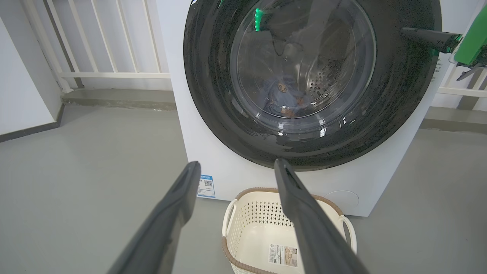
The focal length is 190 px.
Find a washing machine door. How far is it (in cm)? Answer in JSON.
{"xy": [213, 95], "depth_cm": 40.9}
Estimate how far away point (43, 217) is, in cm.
59.7
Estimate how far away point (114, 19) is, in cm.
107.1
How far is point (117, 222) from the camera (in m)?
0.578
